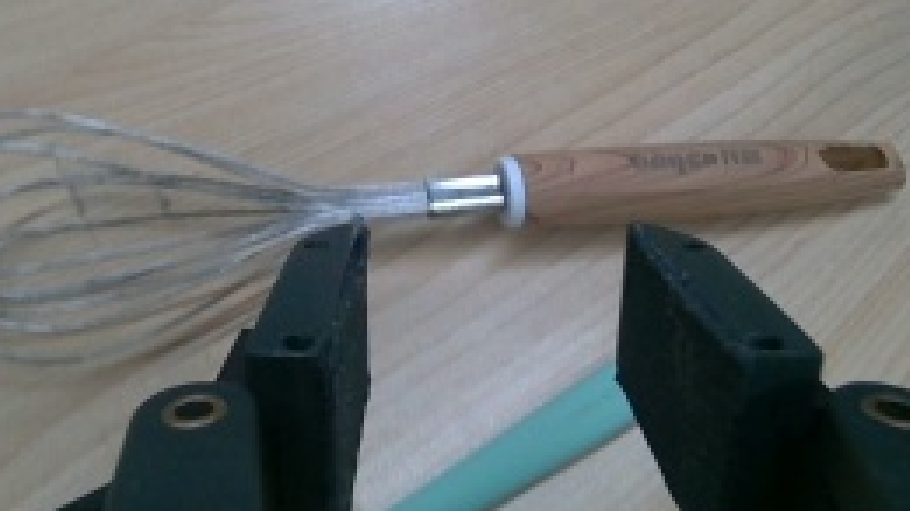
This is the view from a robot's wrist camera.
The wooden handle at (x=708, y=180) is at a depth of 208 millimeters.
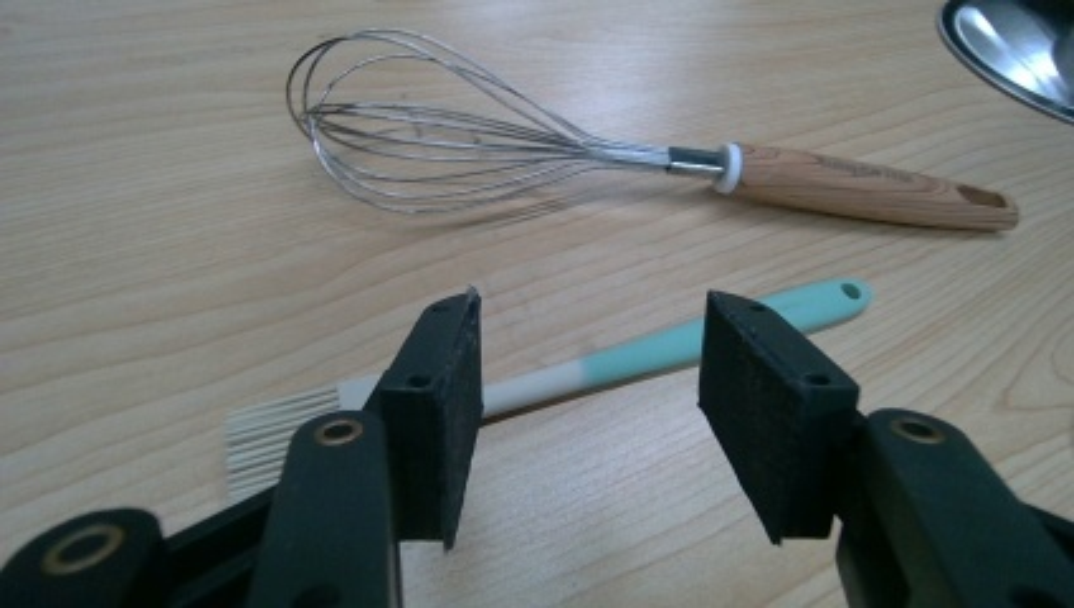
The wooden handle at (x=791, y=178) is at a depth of 201 millimeters.
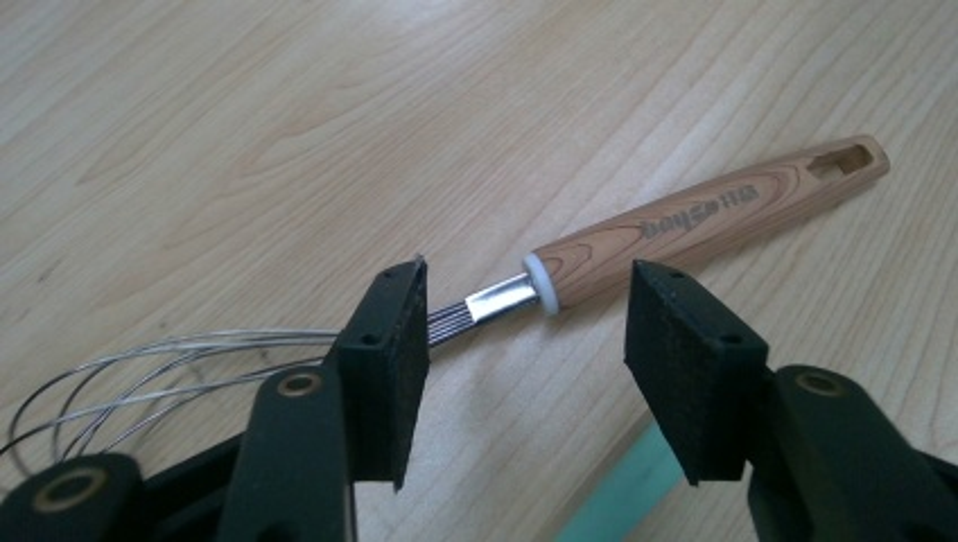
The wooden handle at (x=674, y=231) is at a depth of 148 millimeters.
